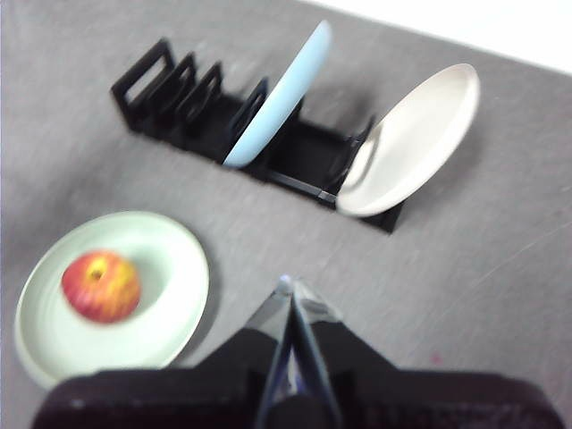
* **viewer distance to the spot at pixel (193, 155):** 22 inches.
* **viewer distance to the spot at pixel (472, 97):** 15 inches.
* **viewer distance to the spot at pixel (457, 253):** 19 inches.
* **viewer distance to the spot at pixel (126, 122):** 23 inches.
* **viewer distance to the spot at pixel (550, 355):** 17 inches.
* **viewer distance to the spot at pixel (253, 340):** 4 inches.
